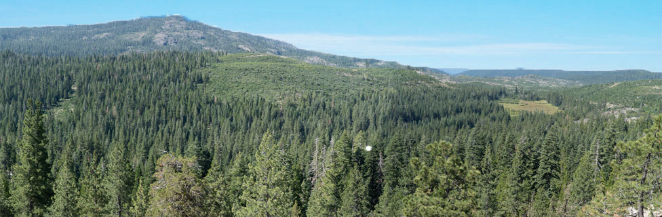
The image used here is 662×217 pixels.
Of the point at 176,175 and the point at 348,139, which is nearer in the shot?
the point at 176,175

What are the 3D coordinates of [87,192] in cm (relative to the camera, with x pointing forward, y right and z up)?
(4562, -2787, -960)

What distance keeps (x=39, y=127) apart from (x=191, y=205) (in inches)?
1086

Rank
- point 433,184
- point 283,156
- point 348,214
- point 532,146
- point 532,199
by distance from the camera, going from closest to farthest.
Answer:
point 433,184 < point 283,156 < point 348,214 < point 532,199 < point 532,146

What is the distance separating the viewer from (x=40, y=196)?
4244cm

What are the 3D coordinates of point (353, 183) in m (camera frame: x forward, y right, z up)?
(50.91, 2.91, -9.59)

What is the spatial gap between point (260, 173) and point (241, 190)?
2053cm

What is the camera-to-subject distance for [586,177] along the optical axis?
49125mm

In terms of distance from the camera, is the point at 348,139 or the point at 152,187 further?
the point at 348,139

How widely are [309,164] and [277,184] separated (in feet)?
131

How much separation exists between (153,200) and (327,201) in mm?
28137

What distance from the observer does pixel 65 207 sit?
4028cm

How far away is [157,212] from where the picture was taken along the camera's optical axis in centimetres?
2531

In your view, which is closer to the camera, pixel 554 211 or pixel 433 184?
pixel 433 184

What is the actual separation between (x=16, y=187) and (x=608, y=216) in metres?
54.7

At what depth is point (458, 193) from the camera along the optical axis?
77.2 feet

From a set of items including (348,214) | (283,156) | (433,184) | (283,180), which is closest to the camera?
(433,184)

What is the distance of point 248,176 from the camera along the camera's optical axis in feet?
185

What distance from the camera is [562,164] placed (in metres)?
64.6

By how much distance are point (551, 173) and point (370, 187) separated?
95.1 feet

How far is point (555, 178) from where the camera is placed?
6250 centimetres

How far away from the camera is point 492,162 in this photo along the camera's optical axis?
67562mm

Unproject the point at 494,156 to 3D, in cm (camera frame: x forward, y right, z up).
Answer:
(7550, 3094, -920)
